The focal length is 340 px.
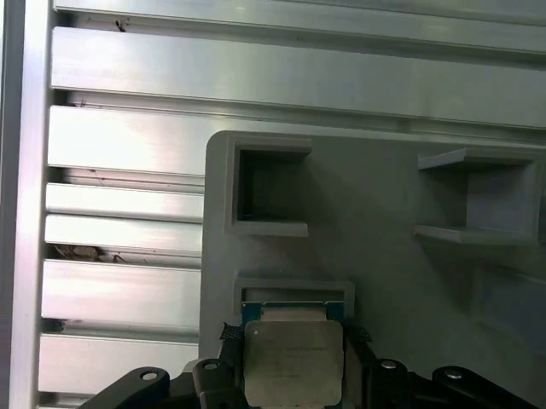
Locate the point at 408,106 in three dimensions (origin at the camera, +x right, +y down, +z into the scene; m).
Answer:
(0.072, -0.055, 0.177)

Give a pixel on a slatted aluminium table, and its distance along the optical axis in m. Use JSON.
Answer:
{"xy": [119, 145], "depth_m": 0.174}

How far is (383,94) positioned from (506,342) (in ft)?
0.485

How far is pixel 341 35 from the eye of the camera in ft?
0.575

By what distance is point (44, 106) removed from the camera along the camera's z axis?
17.2 centimetres

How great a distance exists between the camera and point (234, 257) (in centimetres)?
17.1

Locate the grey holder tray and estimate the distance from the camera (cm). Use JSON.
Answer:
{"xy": [393, 290], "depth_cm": 17.5}

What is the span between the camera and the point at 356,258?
173mm

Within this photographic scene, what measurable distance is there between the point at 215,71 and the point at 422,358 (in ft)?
0.609

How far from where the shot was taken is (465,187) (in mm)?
172

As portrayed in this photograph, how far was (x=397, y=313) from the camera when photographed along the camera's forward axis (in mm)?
175

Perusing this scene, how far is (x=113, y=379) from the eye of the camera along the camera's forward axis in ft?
0.588

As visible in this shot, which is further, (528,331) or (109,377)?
(109,377)

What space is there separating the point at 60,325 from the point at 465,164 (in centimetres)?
21.5

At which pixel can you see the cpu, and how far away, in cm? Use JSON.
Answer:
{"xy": [292, 357], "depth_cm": 14.6}

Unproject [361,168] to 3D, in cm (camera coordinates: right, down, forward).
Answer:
(4.5, -2.1, 17.1)

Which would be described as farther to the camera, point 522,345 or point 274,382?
point 522,345

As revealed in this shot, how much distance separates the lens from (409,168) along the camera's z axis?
171 mm

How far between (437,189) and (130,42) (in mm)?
175

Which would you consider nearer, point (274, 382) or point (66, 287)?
point (274, 382)
